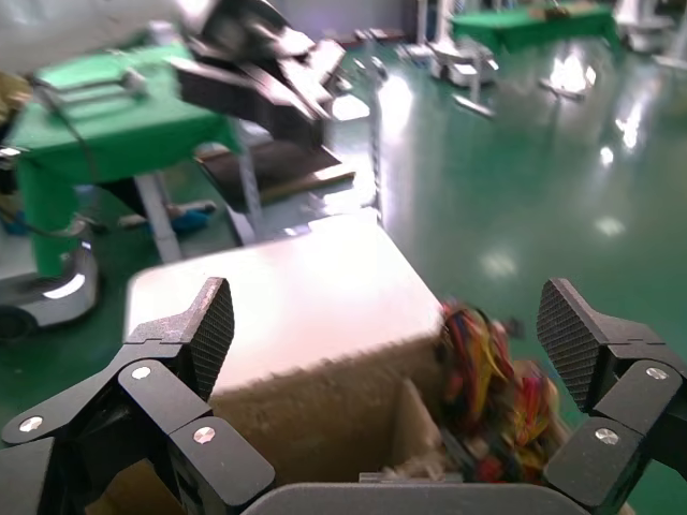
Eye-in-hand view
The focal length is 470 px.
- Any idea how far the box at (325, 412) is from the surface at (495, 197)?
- 245.5 cm or so.
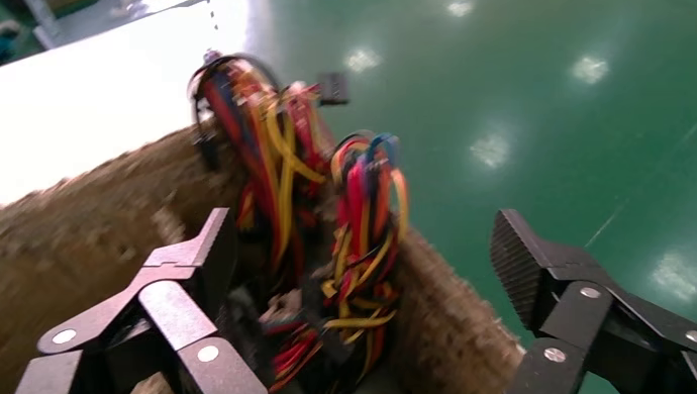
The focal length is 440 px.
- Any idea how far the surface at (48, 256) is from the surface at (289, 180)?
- 13.3 cm or so.
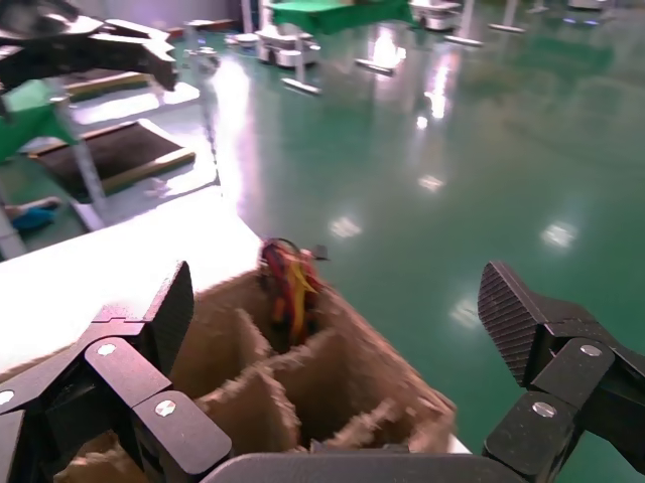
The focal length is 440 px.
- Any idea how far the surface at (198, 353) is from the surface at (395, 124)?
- 312.1 cm or so.
